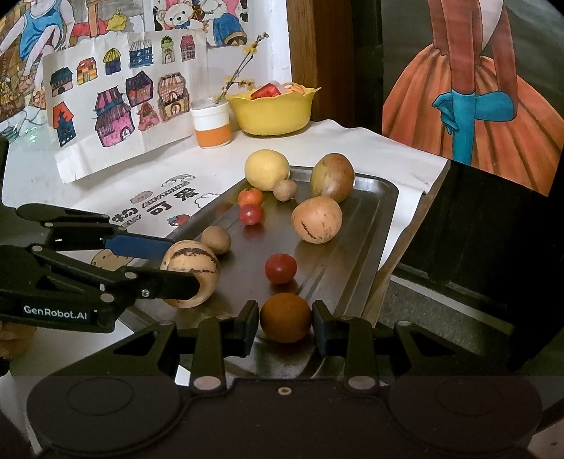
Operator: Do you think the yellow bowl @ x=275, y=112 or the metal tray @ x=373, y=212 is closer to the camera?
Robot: the metal tray
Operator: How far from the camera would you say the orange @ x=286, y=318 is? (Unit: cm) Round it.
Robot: 13 centimeters
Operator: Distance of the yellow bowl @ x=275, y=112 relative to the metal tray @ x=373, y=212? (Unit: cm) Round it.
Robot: 34 centimeters
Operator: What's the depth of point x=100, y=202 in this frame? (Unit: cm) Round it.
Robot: 38 centimeters
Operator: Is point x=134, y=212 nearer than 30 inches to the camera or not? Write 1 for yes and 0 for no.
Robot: 1
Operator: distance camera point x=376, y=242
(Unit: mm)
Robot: 215 millimeters
